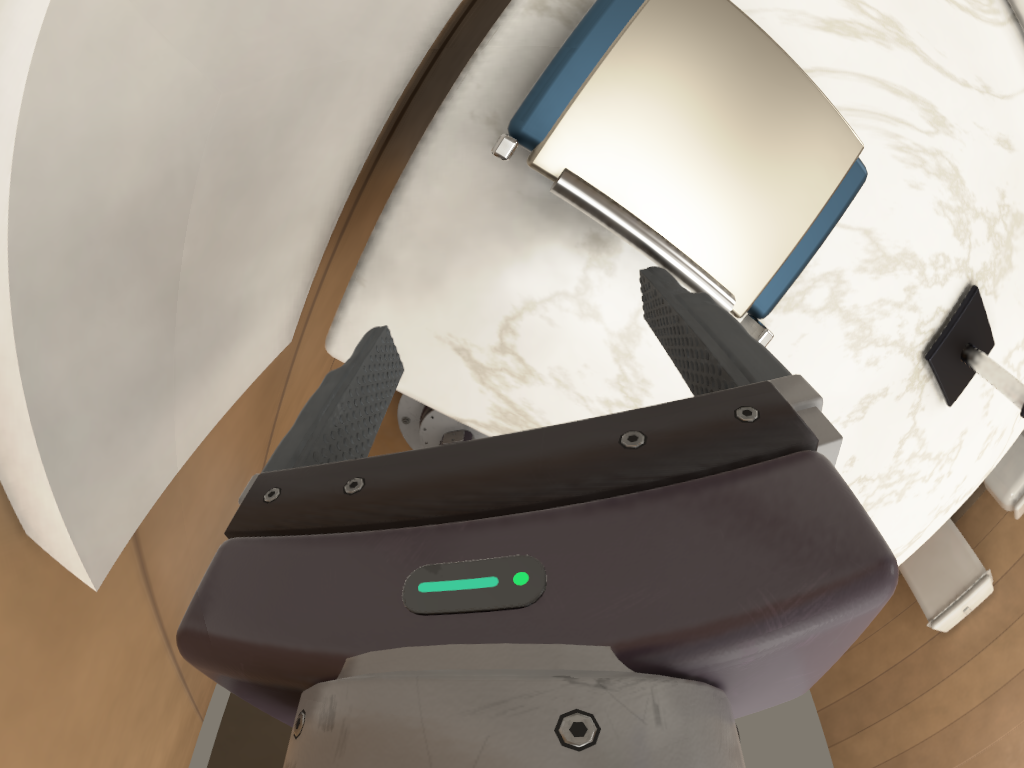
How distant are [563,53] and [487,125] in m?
0.068

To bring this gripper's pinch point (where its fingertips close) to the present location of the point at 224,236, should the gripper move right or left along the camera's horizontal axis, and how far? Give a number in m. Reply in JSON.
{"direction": "left", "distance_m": 0.092}

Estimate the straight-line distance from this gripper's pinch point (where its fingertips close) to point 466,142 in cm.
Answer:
10.4

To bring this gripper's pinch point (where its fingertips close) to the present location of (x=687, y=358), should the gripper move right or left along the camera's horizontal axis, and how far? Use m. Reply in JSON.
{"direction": "right", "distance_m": 0.054}

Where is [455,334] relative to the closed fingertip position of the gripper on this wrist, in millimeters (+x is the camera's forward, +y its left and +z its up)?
(75, 36, 3)

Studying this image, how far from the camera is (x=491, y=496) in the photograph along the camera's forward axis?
0.065 metres

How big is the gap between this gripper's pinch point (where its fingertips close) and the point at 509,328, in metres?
0.073

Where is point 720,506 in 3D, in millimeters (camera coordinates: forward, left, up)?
(51, -28, -16)

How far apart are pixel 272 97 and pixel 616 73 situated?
128 mm

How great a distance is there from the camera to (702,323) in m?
0.117

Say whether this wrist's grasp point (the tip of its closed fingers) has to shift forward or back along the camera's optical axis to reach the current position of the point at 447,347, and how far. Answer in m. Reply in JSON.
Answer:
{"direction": "forward", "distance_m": 0.080}

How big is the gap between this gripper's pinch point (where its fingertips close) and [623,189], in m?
0.073

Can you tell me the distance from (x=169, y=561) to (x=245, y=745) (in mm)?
3131

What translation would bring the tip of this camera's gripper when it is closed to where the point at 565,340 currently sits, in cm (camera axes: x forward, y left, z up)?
(7.6, -3.1, -0.1)

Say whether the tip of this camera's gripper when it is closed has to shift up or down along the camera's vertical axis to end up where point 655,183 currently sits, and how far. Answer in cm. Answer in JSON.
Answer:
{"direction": "up", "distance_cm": 5.8}

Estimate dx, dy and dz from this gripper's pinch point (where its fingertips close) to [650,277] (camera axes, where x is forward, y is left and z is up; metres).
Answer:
(-0.024, -0.053, 0.014)

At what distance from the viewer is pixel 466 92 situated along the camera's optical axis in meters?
0.186

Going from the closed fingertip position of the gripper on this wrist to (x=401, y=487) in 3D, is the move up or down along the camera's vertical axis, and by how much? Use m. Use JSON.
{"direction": "down", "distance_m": 0.045}

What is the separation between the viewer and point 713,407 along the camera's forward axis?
70 mm

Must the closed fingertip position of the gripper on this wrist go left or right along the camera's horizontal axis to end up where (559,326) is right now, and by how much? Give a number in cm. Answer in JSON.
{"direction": "right", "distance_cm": 2.7}
